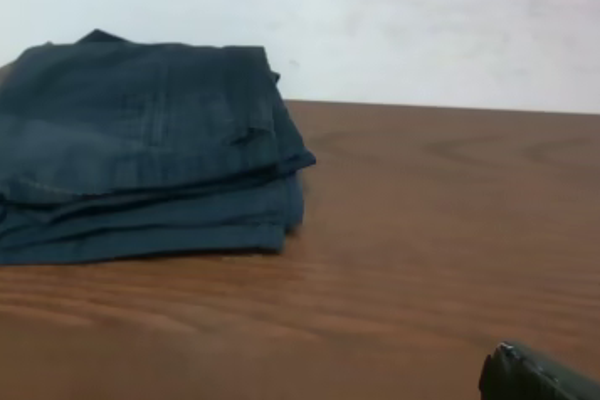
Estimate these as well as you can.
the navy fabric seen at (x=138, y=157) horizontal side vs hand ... Left
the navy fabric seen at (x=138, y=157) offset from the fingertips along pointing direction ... 11 inches
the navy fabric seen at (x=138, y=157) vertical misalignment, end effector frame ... 3 inches down
